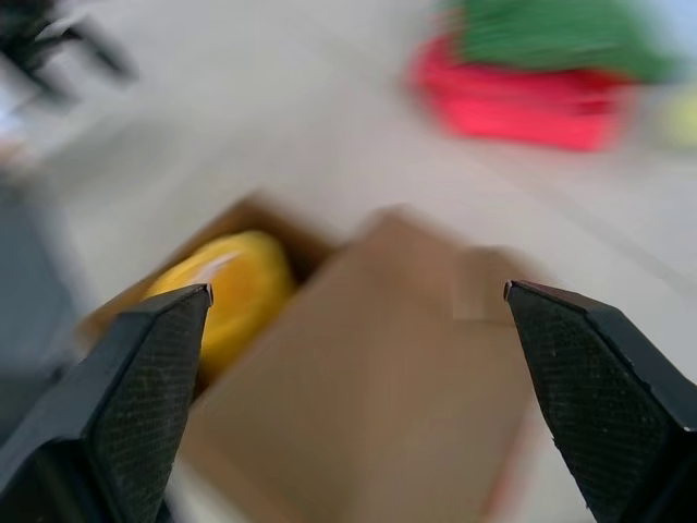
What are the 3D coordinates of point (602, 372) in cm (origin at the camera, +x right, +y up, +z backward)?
(4.2, -1.8, -6.7)

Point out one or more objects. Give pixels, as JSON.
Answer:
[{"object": "pink bag", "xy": [523, 104]}]

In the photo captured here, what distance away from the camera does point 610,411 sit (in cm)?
6.5

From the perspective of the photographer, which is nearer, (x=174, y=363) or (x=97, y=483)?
(x=97, y=483)

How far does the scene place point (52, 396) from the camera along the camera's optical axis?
0.059m

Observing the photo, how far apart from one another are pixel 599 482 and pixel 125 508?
0.238 ft

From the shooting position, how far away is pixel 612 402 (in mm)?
65

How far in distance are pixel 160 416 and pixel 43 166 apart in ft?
1.508

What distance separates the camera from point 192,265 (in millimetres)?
262

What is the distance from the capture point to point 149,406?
0.068m

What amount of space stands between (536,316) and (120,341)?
7.9cm

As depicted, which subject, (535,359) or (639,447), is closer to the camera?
(639,447)

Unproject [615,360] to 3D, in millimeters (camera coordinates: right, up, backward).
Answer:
(42, -15, -65)

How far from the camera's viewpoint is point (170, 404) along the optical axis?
77 mm

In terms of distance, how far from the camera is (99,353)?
0.066 m

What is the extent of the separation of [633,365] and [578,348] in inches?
0.44

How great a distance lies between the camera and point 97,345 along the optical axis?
0.068 meters

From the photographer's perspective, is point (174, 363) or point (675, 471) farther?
point (174, 363)
